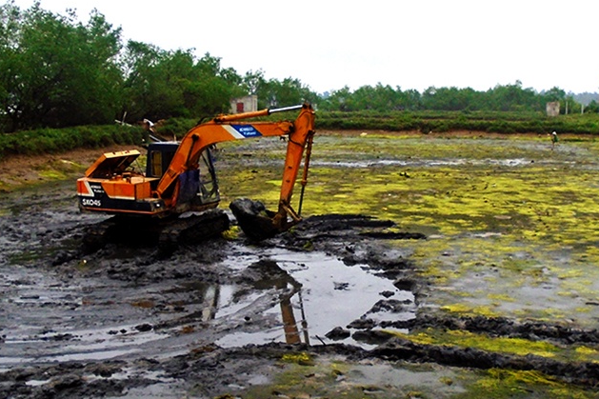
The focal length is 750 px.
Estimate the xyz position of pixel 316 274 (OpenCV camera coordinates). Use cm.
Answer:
(31, 138, 1375)

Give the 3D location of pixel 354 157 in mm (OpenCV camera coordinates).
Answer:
(3202, -2431, 43492)

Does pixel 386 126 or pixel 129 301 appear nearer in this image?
pixel 129 301

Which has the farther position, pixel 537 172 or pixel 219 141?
pixel 537 172

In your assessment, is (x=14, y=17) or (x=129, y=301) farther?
(x=14, y=17)

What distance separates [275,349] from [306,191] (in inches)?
638

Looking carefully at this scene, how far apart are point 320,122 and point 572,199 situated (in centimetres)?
5139

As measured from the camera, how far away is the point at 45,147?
33993mm

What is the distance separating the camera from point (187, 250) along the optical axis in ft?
50.2

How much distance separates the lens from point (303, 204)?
22019 mm

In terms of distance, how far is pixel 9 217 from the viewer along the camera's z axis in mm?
20463

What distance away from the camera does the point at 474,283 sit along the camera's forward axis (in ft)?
41.7

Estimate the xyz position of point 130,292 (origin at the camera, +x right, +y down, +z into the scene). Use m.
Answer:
(-2.81, 1.56, 12.44)

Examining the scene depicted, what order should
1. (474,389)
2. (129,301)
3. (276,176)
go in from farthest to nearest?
(276,176)
(129,301)
(474,389)

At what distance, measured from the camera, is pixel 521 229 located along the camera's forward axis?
1786cm

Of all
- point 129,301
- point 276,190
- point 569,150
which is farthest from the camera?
point 569,150

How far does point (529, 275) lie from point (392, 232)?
4.52 m

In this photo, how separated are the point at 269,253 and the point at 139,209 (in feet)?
9.18

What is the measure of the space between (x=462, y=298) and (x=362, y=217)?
777 centimetres

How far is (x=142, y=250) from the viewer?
51.3ft

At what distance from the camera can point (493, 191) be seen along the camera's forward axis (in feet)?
83.4

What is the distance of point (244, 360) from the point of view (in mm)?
8934

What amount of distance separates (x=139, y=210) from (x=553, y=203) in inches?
519
